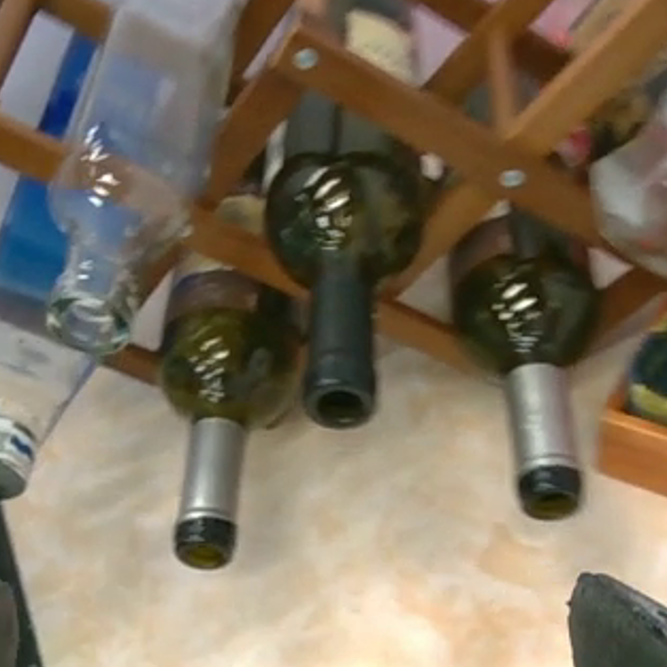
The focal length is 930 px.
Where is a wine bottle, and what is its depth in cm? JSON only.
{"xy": [233, 318], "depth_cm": 45.6}
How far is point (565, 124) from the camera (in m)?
0.39
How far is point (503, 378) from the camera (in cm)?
43.6
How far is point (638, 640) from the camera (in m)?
0.12
